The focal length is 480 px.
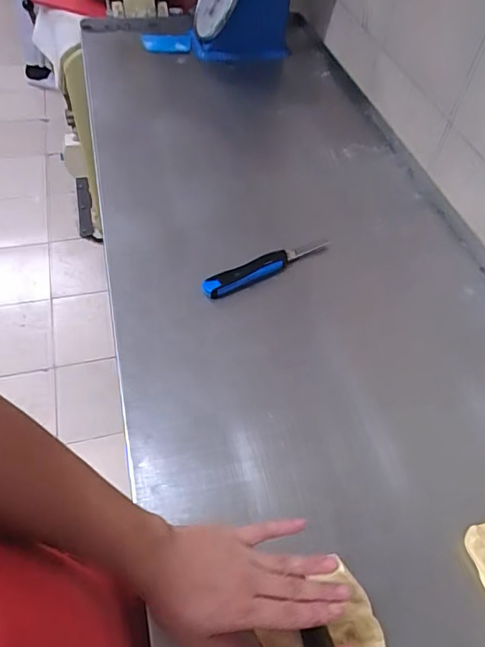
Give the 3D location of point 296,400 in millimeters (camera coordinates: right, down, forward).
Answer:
(72, 103, 644)

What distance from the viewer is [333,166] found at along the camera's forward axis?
1036 millimetres

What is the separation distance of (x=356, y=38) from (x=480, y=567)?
1.194 m

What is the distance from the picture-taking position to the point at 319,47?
1.339m

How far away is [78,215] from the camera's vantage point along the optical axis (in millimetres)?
2088

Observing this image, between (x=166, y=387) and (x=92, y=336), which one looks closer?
(x=166, y=387)

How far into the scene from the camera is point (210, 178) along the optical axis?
102.4 cm

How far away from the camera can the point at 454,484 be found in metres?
0.615

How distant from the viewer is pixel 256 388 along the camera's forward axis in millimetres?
655

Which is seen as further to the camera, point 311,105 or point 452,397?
point 311,105

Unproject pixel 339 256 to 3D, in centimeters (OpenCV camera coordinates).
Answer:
(16.3, -11.2, 80.7)

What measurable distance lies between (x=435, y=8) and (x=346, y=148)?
0.340m

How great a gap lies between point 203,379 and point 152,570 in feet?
0.946

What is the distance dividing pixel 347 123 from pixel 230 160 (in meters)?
0.276

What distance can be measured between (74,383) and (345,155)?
3.688 feet

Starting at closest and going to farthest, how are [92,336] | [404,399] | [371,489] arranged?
1. [371,489]
2. [404,399]
3. [92,336]

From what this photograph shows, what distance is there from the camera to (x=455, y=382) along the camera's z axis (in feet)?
2.247

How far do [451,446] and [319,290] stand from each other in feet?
0.959

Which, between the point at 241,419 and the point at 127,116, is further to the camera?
the point at 127,116

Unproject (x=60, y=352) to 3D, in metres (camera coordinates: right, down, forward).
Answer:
(-0.633, 0.099, 1.676)

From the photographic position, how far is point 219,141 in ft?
3.458

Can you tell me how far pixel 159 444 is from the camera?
23.32 inches

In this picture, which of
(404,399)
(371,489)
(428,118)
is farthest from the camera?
(428,118)
